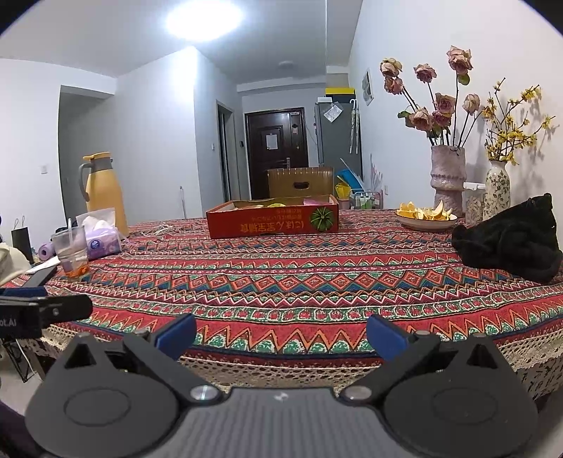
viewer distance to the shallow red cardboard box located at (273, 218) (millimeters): 623
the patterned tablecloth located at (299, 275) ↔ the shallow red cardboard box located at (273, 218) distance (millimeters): 260
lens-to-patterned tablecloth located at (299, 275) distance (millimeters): 395
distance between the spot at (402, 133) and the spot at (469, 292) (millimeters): 1546
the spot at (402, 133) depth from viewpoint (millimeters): 1460
